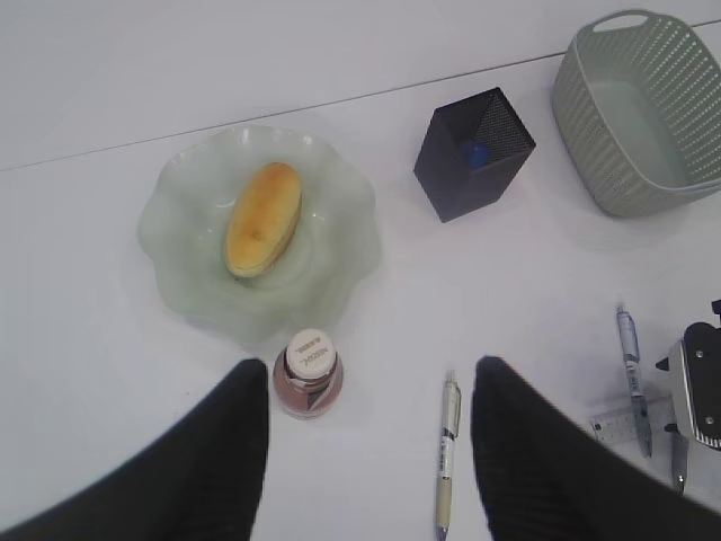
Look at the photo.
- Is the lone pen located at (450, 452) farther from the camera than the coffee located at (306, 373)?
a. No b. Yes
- b
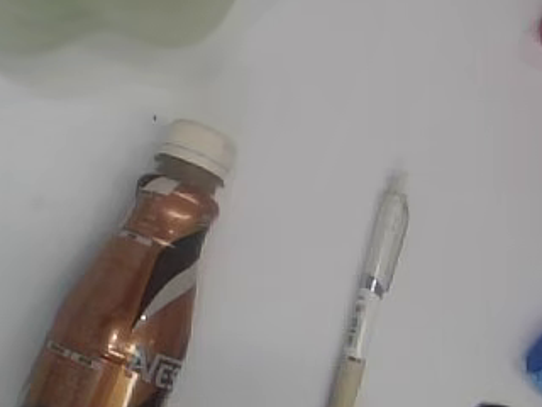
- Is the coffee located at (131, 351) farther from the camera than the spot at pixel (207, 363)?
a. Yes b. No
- b
